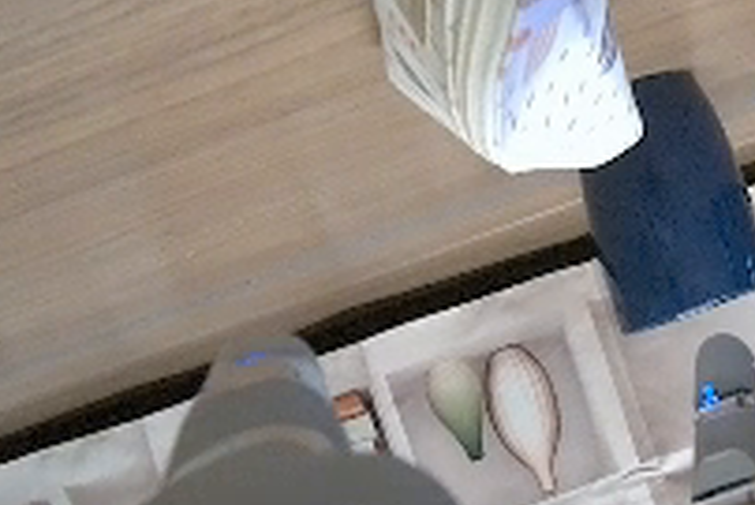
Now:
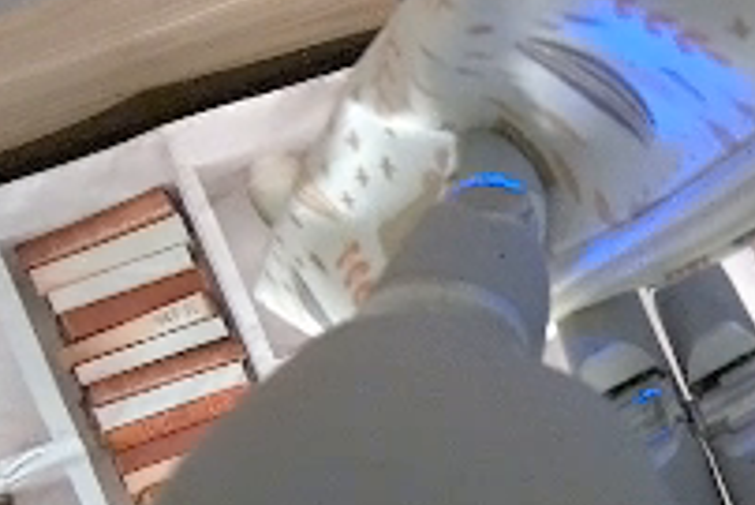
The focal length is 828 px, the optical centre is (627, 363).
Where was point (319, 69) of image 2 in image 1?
[498, 284]
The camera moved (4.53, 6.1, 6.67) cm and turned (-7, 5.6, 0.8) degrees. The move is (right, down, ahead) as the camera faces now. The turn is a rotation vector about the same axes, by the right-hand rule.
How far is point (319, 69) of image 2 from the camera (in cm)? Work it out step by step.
Match in image 1: (498, 284)
Lens distortion: small, but non-square pixels can throw off triangulation
Depth by eye ≈ 67.3 cm
